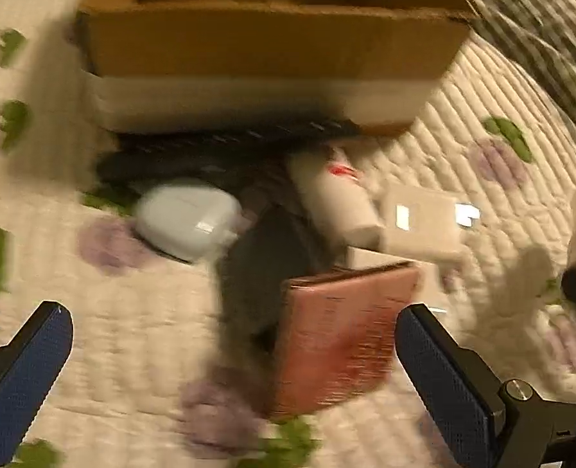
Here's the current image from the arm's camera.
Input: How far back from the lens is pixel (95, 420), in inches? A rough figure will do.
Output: 6 in
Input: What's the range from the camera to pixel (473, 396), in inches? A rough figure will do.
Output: 3 in
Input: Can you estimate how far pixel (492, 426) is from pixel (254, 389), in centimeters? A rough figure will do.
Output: 13 cm
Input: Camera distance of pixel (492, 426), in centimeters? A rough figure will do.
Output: 7 cm
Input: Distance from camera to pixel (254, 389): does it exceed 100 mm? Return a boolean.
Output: True
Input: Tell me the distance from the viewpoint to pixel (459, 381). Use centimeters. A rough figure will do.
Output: 8 cm
